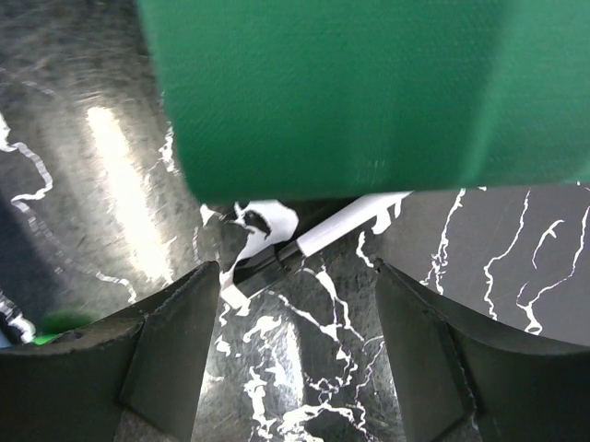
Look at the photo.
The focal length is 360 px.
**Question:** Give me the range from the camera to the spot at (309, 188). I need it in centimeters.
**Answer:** 6.7

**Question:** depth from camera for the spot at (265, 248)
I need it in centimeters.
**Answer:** 16.2

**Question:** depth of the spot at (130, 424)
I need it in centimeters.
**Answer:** 7.4

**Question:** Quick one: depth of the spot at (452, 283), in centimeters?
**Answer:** 18.1

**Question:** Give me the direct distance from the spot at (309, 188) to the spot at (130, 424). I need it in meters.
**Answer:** 0.061

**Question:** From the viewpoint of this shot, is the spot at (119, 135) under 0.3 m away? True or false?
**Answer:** true

